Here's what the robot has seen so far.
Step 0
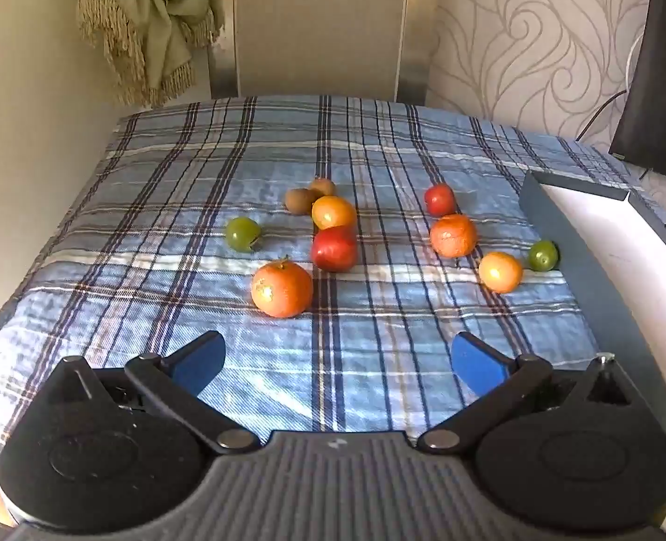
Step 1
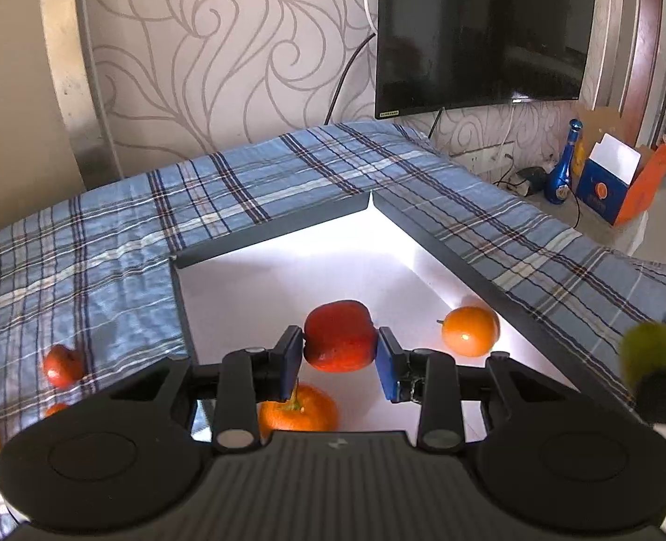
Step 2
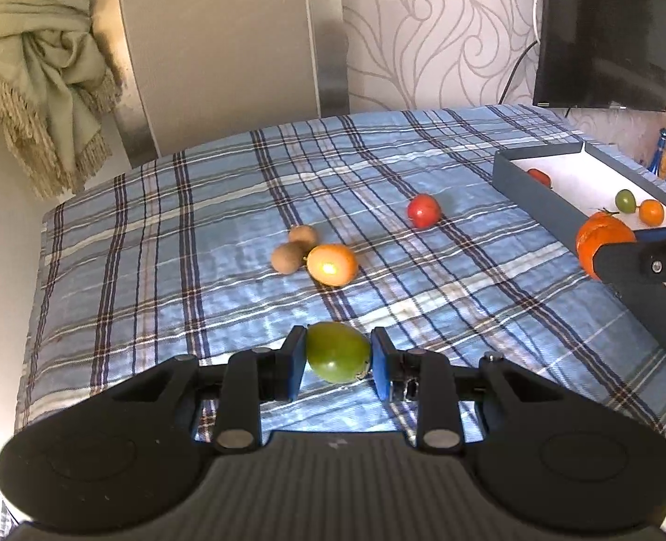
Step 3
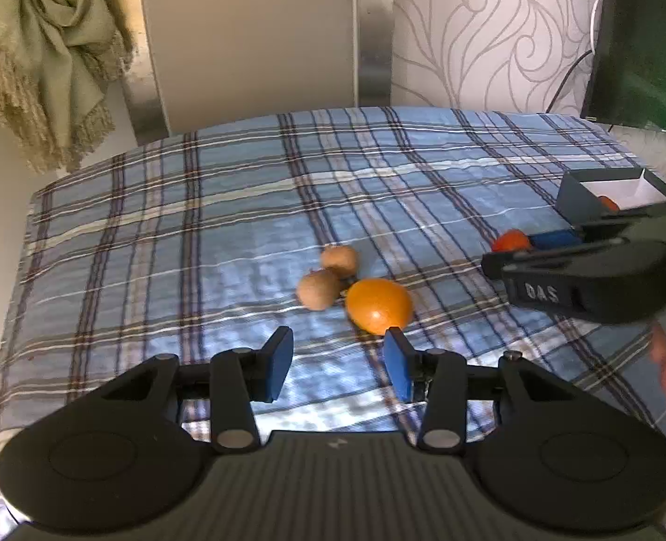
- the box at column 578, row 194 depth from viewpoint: 25.2 cm.
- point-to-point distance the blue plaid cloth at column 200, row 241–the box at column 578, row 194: 33.1 cm.
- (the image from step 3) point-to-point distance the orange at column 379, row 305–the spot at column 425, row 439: 12.7 cm.
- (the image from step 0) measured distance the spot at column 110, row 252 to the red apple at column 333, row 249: 19.8 cm.
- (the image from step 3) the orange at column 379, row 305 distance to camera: 18.8 cm.
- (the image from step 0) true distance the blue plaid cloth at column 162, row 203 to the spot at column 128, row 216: 3.8 cm.
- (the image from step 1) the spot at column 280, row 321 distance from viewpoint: 23.6 cm.
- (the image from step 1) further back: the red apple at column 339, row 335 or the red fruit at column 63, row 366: The red fruit.
